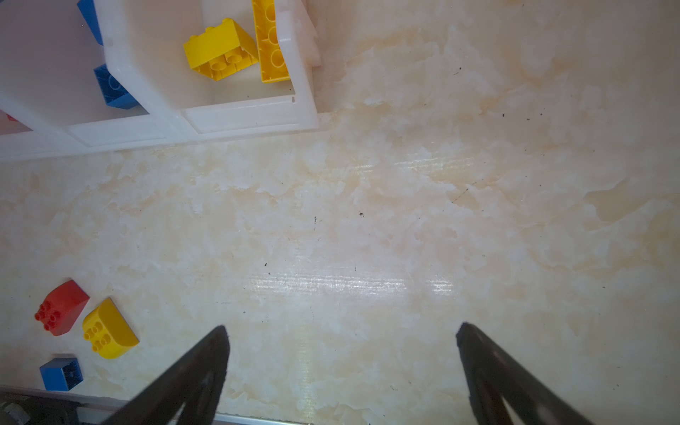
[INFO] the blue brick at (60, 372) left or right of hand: left
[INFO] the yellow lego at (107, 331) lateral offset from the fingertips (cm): left: 27.0
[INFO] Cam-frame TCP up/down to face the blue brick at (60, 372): down
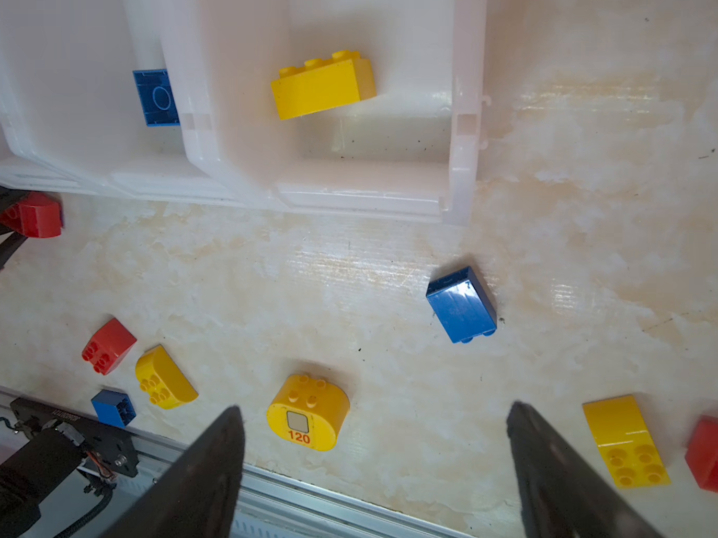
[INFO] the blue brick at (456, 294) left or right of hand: right
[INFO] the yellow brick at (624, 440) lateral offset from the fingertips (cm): right: 15.9
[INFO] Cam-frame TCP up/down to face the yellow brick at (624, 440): down
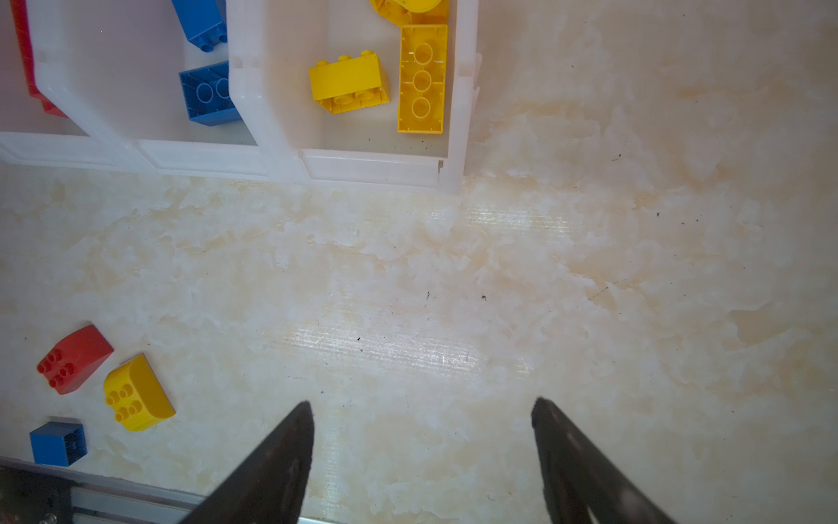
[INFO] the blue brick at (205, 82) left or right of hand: left
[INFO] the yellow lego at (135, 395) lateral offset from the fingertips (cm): left: 25.8
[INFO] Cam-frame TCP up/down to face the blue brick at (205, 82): up
